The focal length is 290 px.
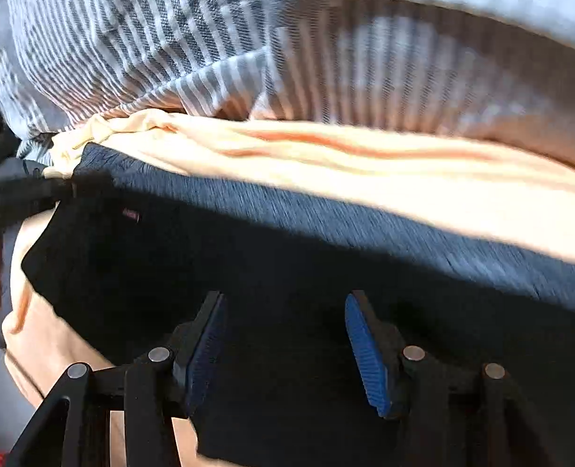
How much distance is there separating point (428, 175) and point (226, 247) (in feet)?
0.523

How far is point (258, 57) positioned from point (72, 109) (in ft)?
0.945

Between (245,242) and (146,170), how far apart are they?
0.437 ft

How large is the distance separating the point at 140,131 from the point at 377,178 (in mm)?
252

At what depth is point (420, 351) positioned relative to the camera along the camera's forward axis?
0.250ft

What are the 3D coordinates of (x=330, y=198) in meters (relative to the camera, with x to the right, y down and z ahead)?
(0.031, -0.025, 0.208)

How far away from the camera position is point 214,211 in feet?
0.754

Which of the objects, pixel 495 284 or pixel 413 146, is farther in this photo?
pixel 413 146

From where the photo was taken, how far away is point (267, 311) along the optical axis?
19.5cm

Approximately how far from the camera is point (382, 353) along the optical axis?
7.9 cm

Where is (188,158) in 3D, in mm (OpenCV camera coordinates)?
(-92, -69, 253)

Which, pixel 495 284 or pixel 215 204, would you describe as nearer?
pixel 495 284

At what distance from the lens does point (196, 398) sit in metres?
0.070

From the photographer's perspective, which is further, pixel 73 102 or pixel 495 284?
pixel 73 102

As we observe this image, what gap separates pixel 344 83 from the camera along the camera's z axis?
18.3 centimetres

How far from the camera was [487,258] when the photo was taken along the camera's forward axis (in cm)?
15.7

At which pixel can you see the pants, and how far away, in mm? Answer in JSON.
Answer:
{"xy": [292, 233], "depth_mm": 208}

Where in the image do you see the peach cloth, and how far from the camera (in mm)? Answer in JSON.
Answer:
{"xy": [386, 167], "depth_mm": 198}

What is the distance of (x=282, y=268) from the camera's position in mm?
203
